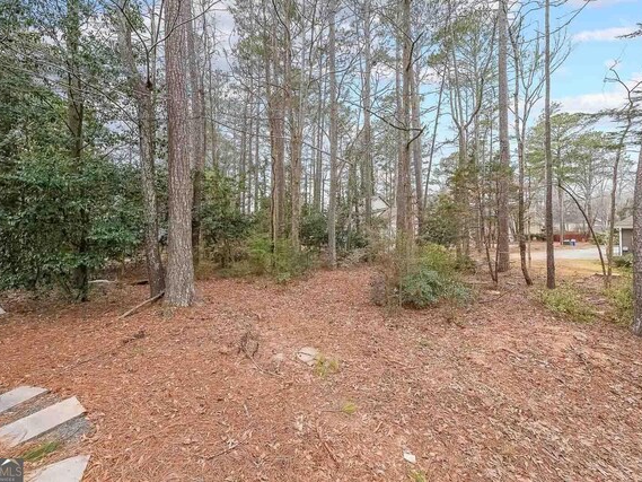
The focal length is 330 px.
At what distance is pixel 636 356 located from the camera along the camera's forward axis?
148 inches

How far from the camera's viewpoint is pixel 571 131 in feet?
50.1

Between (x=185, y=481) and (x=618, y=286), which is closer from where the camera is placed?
(x=185, y=481)

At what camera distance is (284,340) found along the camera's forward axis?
12.0ft

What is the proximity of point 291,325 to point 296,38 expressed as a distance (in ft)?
23.4

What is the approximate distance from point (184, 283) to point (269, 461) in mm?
3094

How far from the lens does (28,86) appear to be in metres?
4.60

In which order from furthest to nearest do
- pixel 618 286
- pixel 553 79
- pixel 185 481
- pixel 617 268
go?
pixel 617 268, pixel 553 79, pixel 618 286, pixel 185 481

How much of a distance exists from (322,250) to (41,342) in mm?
8060

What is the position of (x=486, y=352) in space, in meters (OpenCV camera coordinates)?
(1.82, 1.23, 3.68)

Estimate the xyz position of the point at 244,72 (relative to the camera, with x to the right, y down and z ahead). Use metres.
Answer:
(-2.14, -4.67, 9.09)

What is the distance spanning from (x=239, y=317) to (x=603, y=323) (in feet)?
16.2

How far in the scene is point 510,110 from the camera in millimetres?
8371

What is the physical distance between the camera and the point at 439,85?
39.2ft

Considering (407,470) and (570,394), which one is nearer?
(407,470)

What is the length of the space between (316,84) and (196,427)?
11.0 meters

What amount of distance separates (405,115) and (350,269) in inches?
167

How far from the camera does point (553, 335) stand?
4173 mm

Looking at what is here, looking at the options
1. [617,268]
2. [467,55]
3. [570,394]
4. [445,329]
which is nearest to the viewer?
[570,394]

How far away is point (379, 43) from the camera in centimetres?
976

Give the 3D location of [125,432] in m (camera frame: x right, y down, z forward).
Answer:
(-1.24, 1.22, 2.06)

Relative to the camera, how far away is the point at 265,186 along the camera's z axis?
14.4 metres

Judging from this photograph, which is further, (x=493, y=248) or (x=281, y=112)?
(x=493, y=248)
